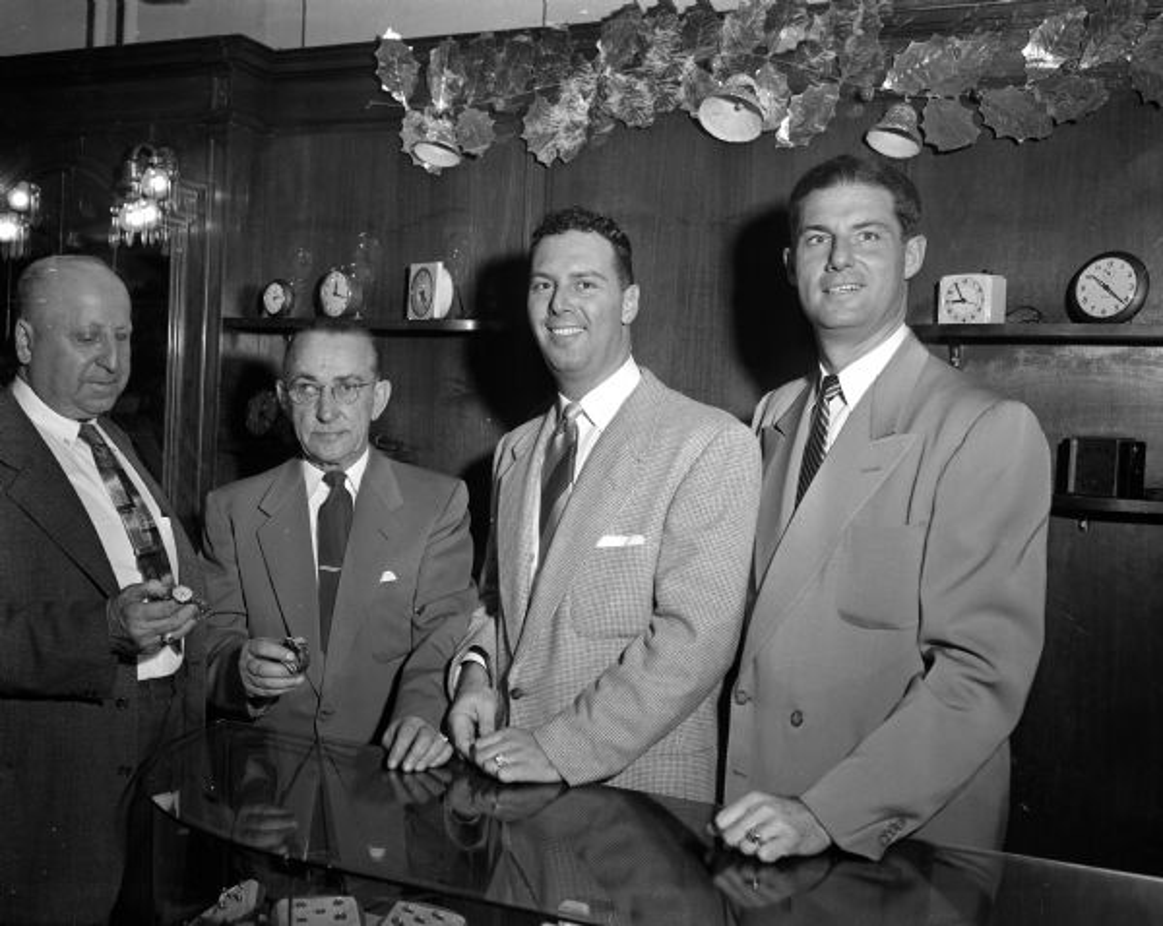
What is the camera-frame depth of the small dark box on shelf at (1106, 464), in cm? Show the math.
Edges: (1056, 467), (1146, 467)
Actual size across the view ~ 25.6 cm
Apparent size = 1146 - 1056 = 90 px
Focal length ~ 1060 px
Depth = focal length * actual size / apparent size = 1060 * 25.6 / 90 = 301.5 cm
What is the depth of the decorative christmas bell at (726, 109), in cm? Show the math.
Edges: (695, 113), (765, 113)
Actual size across the view ~ 22.7 cm
Apparent size = 765 - 695 = 70 px
Depth = focal length * actual size / apparent size = 1060 * 22.7 / 70 = 343.7 cm
